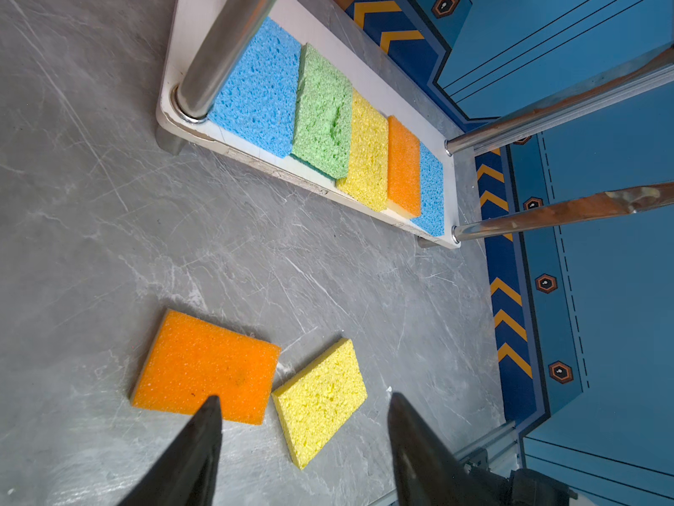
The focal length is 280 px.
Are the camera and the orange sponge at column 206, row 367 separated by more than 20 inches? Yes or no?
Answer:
No.
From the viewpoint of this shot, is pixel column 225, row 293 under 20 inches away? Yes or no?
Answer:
Yes.
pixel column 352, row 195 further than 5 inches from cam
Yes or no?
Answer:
Yes.
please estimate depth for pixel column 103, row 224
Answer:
About 8.1 inches.
